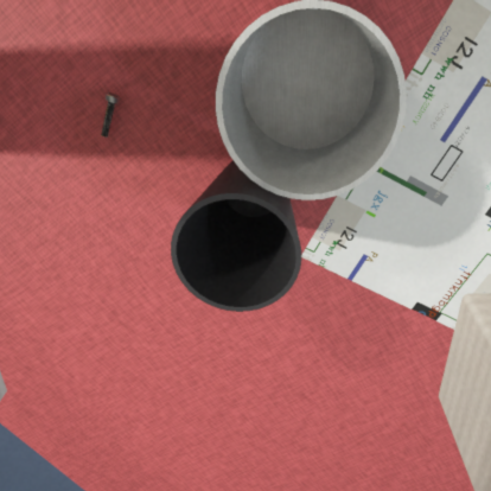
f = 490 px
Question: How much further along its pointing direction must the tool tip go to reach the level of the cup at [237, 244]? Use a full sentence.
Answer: The approach-axis offset between the TCP and the cup at [237, 244] is 22.6 cm.

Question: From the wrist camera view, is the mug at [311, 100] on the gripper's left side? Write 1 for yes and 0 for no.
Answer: 0

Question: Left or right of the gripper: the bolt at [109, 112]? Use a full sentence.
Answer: In this image, the bolt at [109, 112] sits on the gripper's left.

